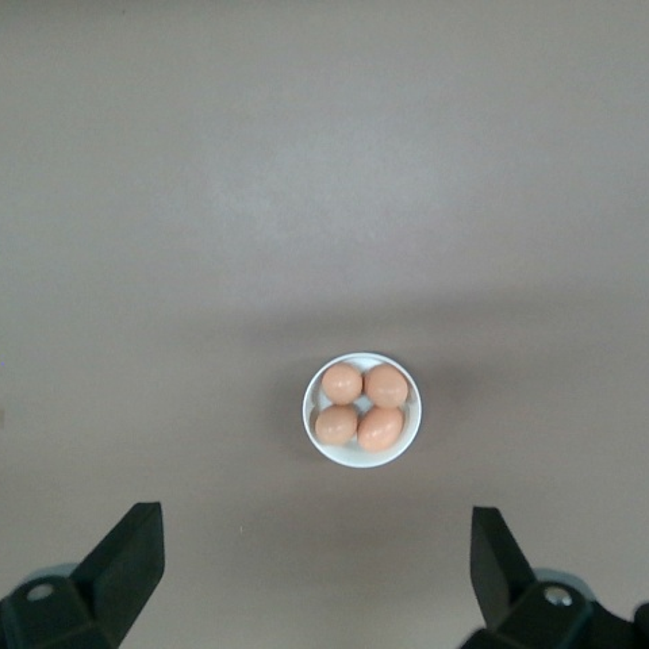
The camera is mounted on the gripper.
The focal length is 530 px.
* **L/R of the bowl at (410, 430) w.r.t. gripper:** Right
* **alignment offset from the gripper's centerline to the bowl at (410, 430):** 0.07 m right, 0.09 m down
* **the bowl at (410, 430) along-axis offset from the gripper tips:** 0.36 m
